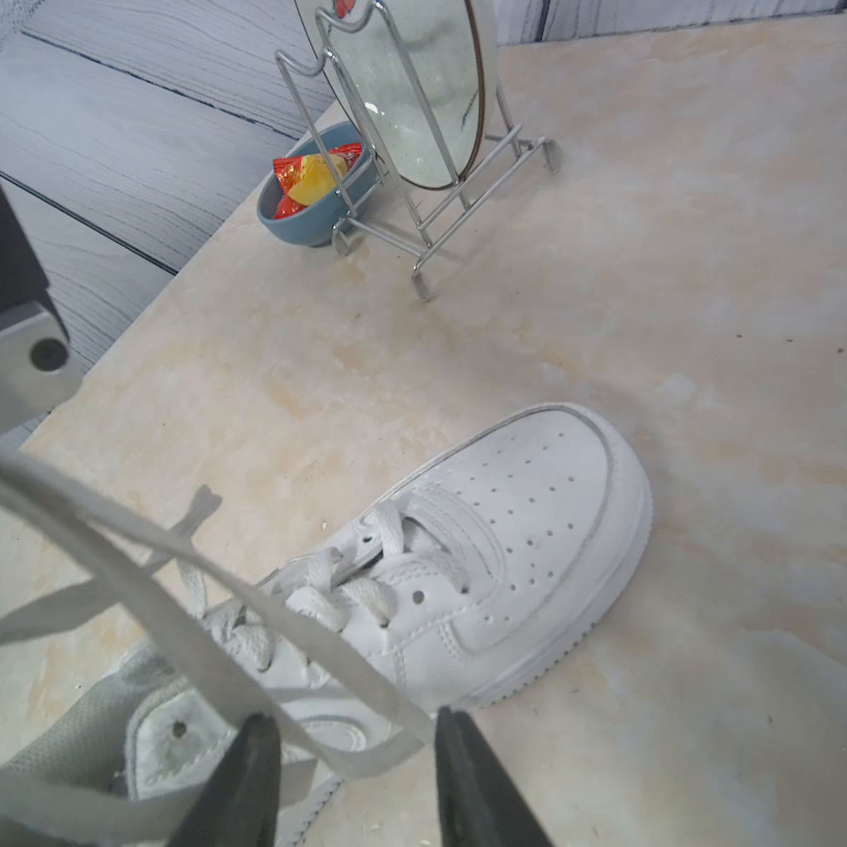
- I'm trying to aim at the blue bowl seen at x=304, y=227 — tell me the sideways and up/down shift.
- Left by 48 mm and up by 67 mm.
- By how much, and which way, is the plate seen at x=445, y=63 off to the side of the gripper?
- Right by 43 mm.
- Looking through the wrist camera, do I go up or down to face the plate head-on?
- Up.
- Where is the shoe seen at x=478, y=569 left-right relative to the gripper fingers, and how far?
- Right by 37 mm.
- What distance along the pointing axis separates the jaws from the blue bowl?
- Approx. 363 mm.
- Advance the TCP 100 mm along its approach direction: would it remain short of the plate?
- Yes.
